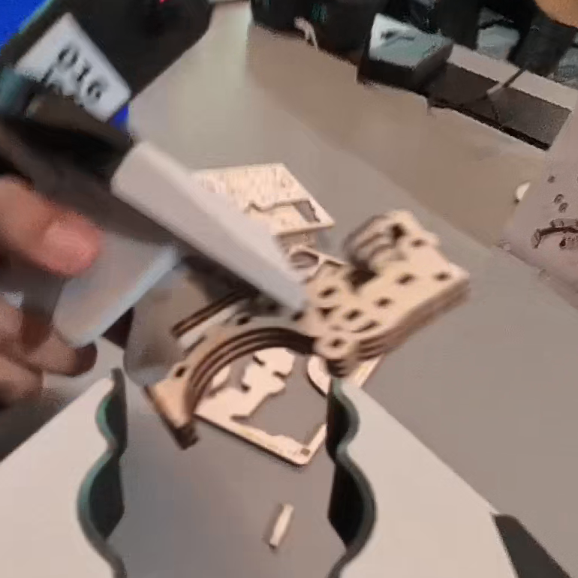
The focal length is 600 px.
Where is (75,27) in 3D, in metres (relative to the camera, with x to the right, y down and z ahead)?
(-0.083, -0.092, 0.251)

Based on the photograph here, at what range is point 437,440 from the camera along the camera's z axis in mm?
289

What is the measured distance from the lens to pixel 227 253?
6.42 inches

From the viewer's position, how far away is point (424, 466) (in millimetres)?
100

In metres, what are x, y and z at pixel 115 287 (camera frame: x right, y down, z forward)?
(-0.051, 0.002, 0.175)

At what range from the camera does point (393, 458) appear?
0.102 meters

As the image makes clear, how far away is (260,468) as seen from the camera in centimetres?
26.0

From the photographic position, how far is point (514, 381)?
333mm

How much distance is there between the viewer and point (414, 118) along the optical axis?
2.094 feet

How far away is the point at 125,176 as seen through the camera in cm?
17.3

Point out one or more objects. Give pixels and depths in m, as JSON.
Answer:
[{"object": "small loose wooden peg", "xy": [280, 526], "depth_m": 0.232}]
